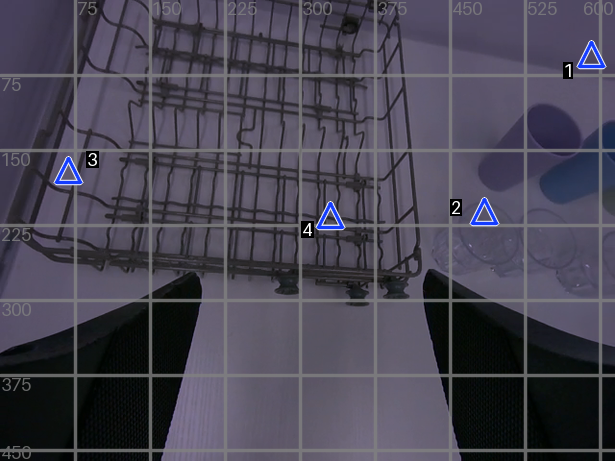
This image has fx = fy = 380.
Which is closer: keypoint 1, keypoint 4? keypoint 4
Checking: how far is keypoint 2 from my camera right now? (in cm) 48.3
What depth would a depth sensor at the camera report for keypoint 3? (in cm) 47.9
